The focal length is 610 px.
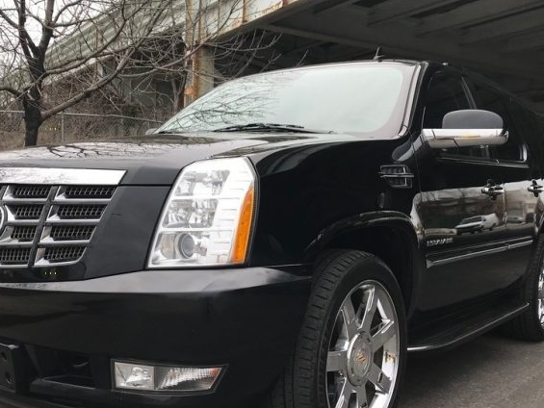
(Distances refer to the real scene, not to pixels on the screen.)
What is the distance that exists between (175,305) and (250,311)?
0.90 ft

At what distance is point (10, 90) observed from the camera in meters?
7.15

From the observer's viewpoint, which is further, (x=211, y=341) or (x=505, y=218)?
(x=505, y=218)

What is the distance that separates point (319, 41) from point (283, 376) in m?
13.0

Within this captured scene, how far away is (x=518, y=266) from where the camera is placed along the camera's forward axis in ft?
14.8

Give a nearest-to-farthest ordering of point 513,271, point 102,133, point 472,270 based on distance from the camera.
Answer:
1. point 472,270
2. point 513,271
3. point 102,133

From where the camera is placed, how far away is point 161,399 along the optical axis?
2131mm

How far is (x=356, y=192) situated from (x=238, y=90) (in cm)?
173

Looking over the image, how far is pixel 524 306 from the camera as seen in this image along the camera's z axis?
14.9 ft

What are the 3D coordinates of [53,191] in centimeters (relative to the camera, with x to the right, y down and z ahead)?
(-84, -5, 232)

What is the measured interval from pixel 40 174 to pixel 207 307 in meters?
0.90

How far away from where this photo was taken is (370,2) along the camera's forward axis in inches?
473

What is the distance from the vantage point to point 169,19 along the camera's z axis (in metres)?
9.76

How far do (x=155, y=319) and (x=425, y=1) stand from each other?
10724mm

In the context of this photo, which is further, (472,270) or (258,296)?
(472,270)

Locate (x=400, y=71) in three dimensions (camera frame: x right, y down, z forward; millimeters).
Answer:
(747, -774, 3663)

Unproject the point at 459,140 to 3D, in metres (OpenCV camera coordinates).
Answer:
(0.99, -0.34, 3.31)

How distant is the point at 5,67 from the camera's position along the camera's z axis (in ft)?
26.6

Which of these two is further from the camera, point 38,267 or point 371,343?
point 371,343

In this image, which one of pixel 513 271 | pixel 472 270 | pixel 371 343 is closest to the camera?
pixel 371 343

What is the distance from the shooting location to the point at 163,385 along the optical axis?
7.06 ft

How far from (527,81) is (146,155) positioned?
17.8m

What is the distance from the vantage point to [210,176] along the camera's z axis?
2304mm
